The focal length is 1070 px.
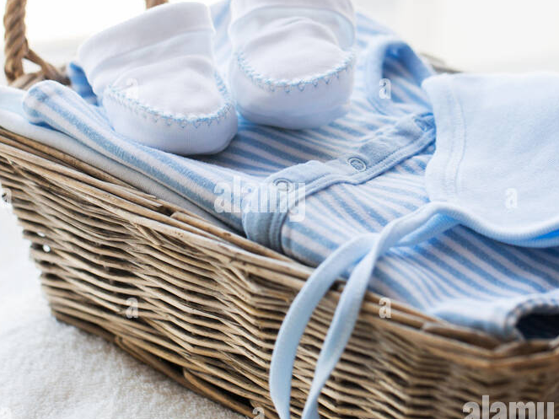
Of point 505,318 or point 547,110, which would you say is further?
point 547,110

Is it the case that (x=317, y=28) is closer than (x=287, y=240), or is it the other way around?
(x=287, y=240)

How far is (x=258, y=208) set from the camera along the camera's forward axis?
2.26 ft

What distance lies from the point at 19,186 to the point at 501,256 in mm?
379

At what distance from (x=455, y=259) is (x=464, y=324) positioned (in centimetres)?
10

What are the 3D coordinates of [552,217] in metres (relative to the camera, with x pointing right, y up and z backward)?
(0.18, -0.01, -0.70)

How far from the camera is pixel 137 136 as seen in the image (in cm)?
78

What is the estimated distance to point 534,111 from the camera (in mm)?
801

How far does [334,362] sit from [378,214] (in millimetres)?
153

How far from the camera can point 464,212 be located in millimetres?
685

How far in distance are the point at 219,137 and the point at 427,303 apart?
0.24 m

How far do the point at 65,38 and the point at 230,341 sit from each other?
1.02 meters

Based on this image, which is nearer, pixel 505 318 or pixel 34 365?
pixel 505 318

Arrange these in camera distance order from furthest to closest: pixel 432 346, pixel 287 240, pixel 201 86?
pixel 201 86 > pixel 287 240 > pixel 432 346

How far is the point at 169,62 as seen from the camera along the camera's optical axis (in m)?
0.82

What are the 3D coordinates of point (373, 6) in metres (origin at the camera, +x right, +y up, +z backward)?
(0.18, 0.39, -2.06)

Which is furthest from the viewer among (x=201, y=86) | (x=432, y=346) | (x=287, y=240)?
(x=201, y=86)

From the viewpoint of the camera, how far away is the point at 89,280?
2.75ft

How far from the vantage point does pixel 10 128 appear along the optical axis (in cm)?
80

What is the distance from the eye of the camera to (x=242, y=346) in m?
0.73

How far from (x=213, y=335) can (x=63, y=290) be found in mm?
190

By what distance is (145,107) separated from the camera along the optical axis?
2.54ft

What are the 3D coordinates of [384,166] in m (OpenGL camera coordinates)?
(0.08, 0.03, -0.80)
